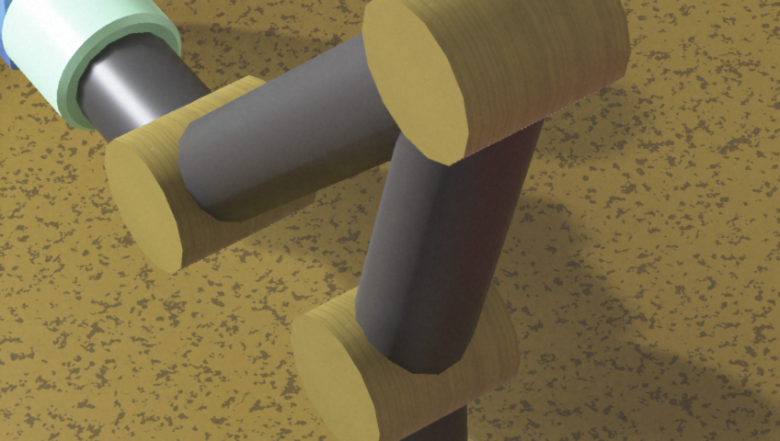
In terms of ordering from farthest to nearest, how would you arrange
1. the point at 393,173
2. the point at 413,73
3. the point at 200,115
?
the point at 200,115 → the point at 393,173 → the point at 413,73

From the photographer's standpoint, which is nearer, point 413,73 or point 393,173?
point 413,73

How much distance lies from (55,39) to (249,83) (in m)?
0.09

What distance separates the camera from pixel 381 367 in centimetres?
123.7

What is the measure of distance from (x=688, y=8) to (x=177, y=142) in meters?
0.35

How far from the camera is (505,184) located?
113.5 cm

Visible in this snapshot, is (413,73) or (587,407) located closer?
(413,73)

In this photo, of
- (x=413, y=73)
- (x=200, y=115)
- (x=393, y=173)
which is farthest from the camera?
(x=200, y=115)

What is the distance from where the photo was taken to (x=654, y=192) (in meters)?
1.50

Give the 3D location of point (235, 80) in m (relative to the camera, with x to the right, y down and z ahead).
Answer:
(-0.074, -0.067, 1.565)

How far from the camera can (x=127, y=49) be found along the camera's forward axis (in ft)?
4.55

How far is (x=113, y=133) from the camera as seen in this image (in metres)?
1.38

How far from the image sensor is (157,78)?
1.38m

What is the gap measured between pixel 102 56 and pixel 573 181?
0.24 meters

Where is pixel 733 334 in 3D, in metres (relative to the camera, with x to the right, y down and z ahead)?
(0.151, 0.050, 1.436)

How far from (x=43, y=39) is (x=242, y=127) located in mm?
168

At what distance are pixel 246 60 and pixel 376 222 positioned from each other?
1.279 feet

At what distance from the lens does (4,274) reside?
1476mm

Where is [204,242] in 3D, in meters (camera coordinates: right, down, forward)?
(-0.076, 0.009, 1.346)

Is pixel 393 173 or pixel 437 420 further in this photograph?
pixel 437 420

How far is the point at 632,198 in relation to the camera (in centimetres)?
149.9

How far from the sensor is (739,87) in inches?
61.06

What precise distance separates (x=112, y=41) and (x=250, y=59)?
19.1 cm
